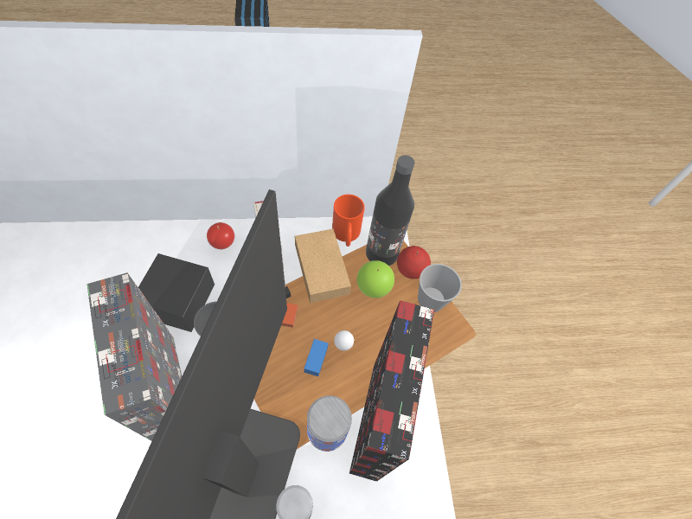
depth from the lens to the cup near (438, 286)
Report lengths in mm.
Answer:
990 mm.
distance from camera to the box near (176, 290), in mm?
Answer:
876 mm.
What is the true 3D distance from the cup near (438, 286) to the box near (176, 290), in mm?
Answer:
541 mm.
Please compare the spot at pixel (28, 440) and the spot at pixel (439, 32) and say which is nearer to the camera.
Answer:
The spot at pixel (28, 440).
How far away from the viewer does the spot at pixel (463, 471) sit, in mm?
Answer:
1396 mm.
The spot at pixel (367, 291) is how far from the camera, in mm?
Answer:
938 mm.
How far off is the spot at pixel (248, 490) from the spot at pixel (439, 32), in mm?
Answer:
2562 mm.
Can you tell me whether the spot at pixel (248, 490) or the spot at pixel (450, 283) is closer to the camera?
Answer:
The spot at pixel (248, 490).
